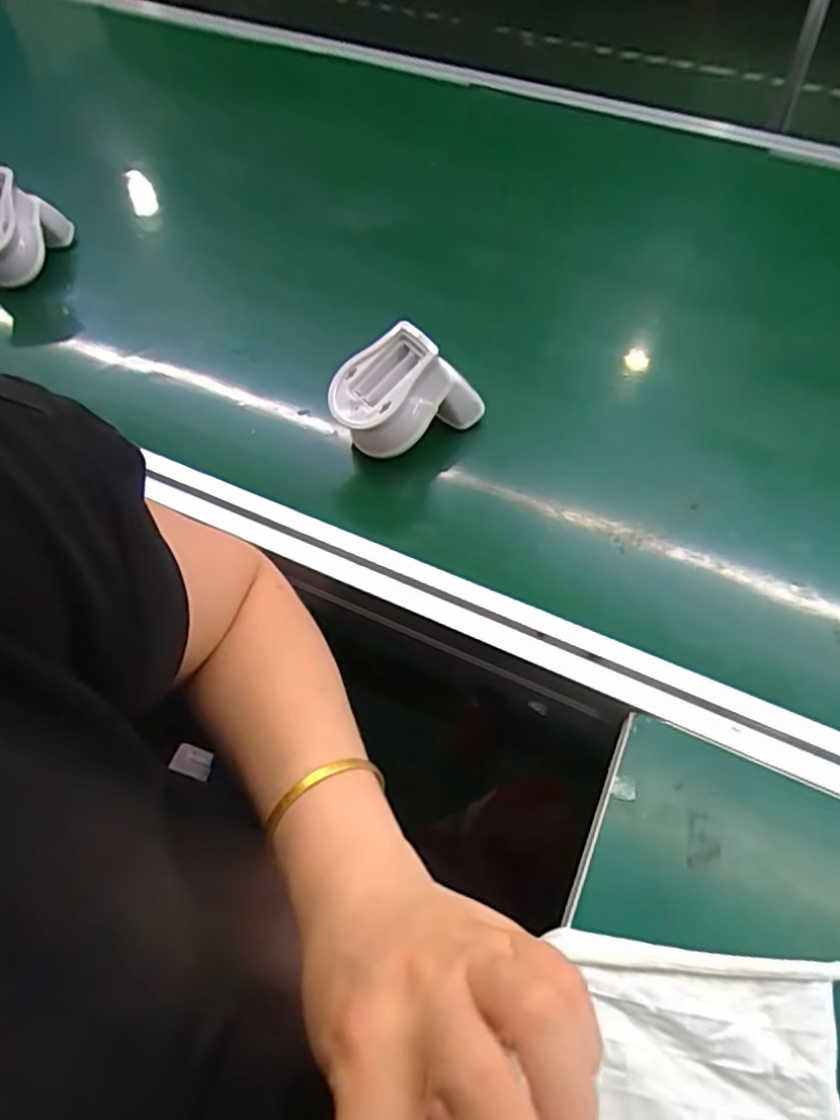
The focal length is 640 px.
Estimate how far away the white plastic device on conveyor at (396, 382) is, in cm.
48.9
